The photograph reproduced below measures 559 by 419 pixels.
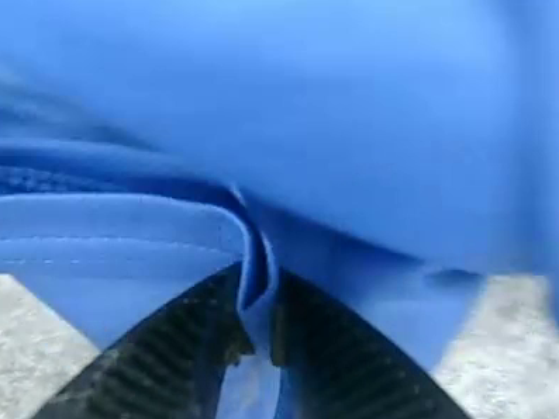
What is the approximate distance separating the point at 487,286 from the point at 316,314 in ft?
0.167

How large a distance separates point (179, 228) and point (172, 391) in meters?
0.045

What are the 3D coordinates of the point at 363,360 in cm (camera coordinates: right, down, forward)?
(1.4, 2.5, 10.6)

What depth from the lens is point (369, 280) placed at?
0.142 meters

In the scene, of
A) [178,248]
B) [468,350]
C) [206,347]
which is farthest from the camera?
[468,350]

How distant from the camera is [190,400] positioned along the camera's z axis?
0.097 metres

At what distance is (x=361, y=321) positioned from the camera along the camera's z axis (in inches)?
4.61

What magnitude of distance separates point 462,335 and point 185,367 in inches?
3.29

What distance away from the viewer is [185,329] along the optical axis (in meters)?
0.111

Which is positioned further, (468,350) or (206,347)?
(468,350)

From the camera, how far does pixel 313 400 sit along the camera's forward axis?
0.101 m

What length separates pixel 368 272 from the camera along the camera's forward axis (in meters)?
0.142

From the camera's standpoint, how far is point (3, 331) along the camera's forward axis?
6.59 inches

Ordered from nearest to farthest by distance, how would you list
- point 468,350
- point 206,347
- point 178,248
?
point 206,347 → point 178,248 → point 468,350

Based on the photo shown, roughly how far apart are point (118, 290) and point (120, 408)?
0.182 ft

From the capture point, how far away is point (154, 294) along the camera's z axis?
145mm

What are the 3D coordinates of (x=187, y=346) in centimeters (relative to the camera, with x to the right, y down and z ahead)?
(-1.5, 2.3, 10.7)

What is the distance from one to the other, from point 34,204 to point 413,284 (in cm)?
8.2

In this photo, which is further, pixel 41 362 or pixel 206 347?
pixel 41 362

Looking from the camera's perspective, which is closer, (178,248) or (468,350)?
(178,248)

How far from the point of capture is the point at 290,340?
0.120m

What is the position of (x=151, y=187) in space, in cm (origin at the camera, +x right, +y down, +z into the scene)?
(-2.7, -0.5, 13.4)
